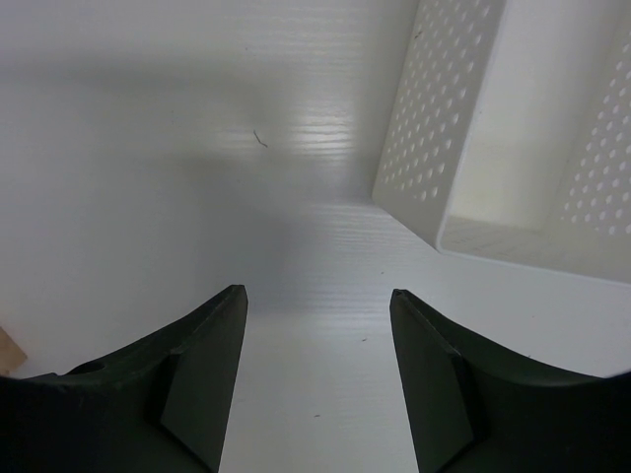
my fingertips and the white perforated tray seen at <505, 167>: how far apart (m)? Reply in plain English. 0.161m from the fingertips.
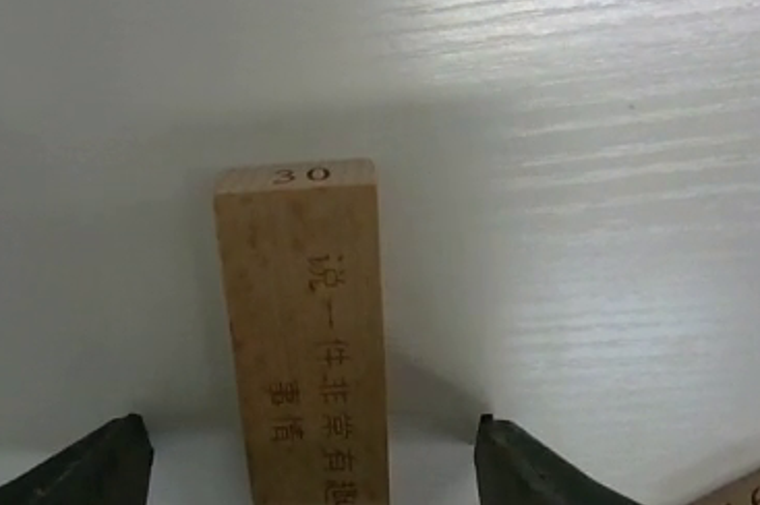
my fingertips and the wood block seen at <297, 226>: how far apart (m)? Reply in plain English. 0.044m from the fingertips.
